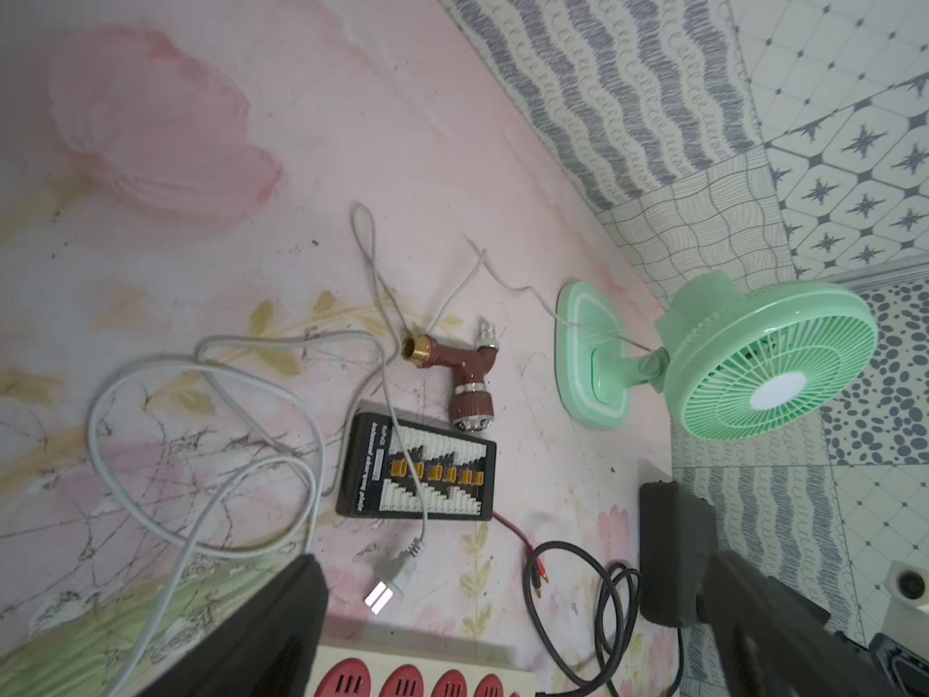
In order to align with the power strip at 363,681, should the arm translate left or right? Reply in plain English. With the gripper as reference, the power strip at 363,681 sits to the left.
How far forward along the gripper's pointing direction does the brown nozzle at 470,363 sit relative to the gripper's fingertips? Reply in plain English. The gripper's remaining advance to be level with the brown nozzle at 470,363 is 26.8 cm.
If I'm looking through this camera, how far away is the power strip at 363,681? Reply in plain English. The camera sees the power strip at 363,681 at a depth of 24.8 cm.
How far to the left or right of where the gripper is pointing is the brown nozzle at 470,363? Reply in plain English. Centering the tool tip on the brown nozzle at 470,363 calls for a sideways translation of 4.3 cm left.
